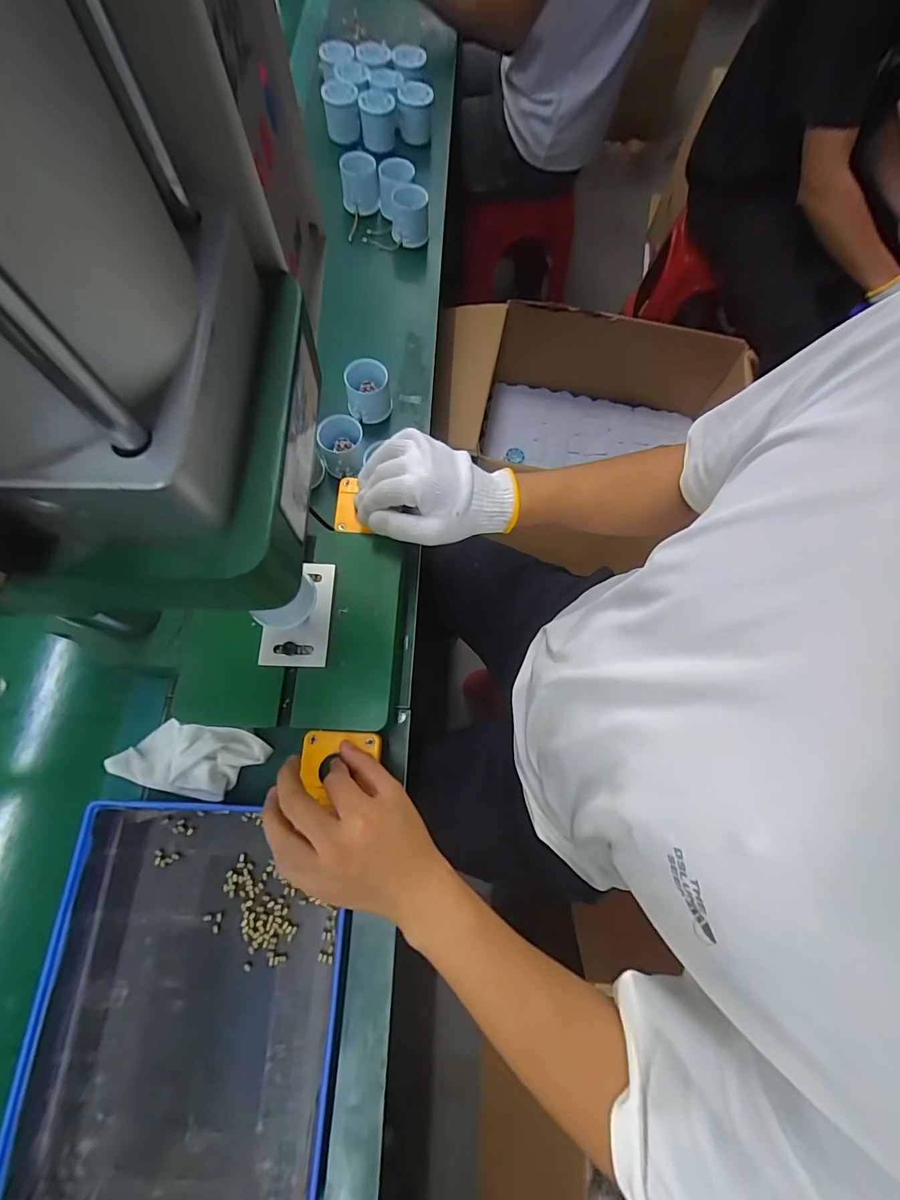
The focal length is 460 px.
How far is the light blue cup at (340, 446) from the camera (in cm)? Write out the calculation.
Opposite edges: (338, 413), (338, 479)
Real size ≈ 7.6 cm
Apparent size = 479 - 413 = 66 px
Distance from the camera = focal length * real size / apparent size = 460 * 7.6 / 66 = 53.0 cm
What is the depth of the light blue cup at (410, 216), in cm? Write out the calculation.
Opposite edges: (410, 183), (409, 249)
Real size ≈ 9.6 cm
Apparent size = sqrt((410 - 409)^2 + (249 - 183)^2) = 66 px
Distance from the camera = focal length * real size / apparent size = 460 * 9.6 / 66 = 66.9 cm
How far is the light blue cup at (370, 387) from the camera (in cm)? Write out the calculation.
Opposite edges: (362, 357), (373, 425)
Real size ≈ 8.3 cm
Apparent size = sqrt((373 - 362)^2 + (425 - 357)^2) = 69 px
Distance from the camera = focal length * real size / apparent size = 460 * 8.3 / 69 = 55.3 cm
